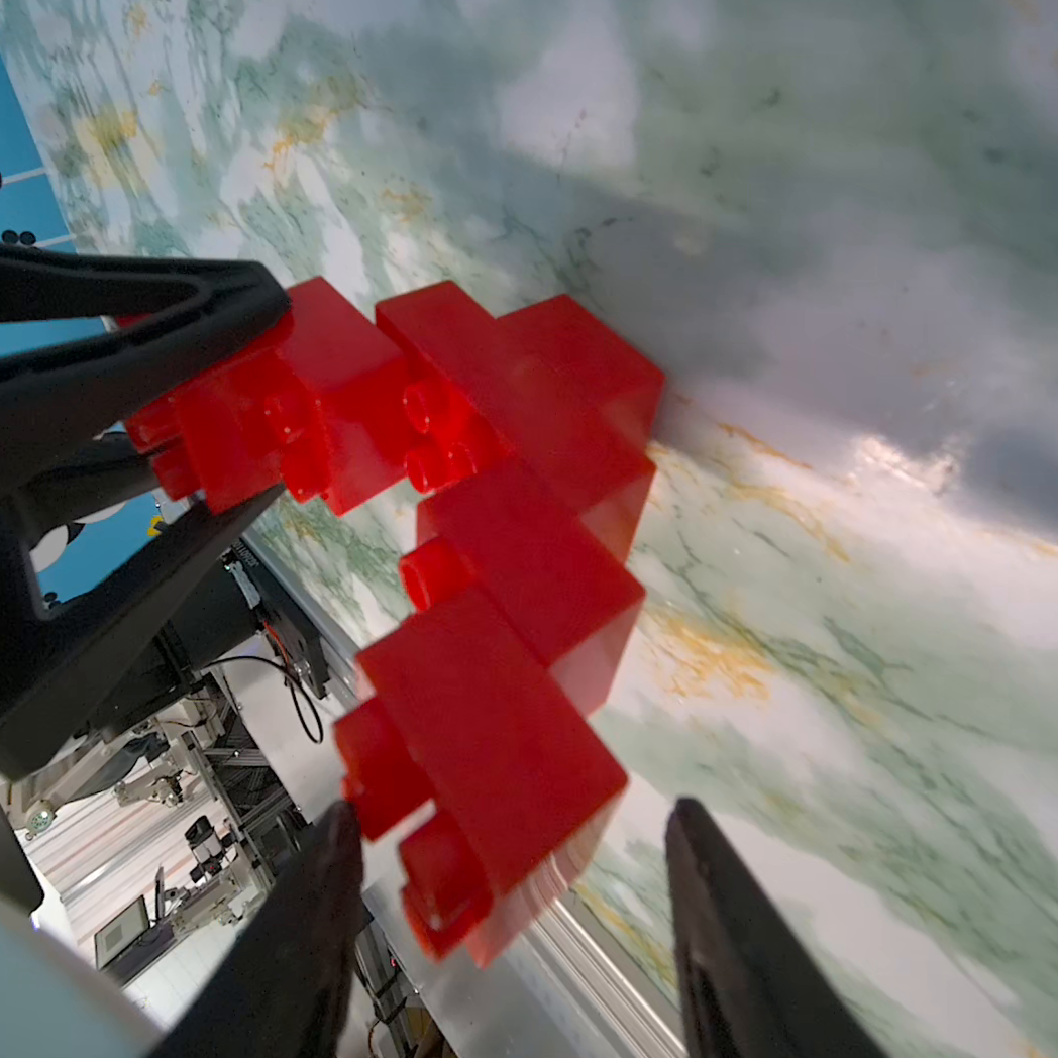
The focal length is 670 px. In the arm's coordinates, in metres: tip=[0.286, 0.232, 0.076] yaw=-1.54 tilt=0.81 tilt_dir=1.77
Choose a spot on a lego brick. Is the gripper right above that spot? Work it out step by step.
Lego brick: pixel (502, 538)
Going straight down, the gripper lands at: (755, 581)
Offset right in the image ~ -0.017 m
Offset up in the image ~ 0.031 m
Image right, in the arm's axes = (cos(yaw), sin(yaw)) = (cos(-1.54), sin(-1.54)) = (0.031, -1.000)
Image up, in the arm's axes = (-sin(yaw), cos(yaw)) = (1.000, 0.031)
Move = offset right * image right + offset up * image up = -0.017 * (0.031, -1.000) + 0.031 * (1.000, 0.031) = (0.030, 0.018) m
Target = tip + move = (0.286, 0.232) + (0.030, 0.018) = (0.316, 0.250) m
Length of the move = sqrt(0.030**2 + 0.018**2) = 0.035 m
Lined up (within 0.02 m)? 0.035 >= 0.02, so no
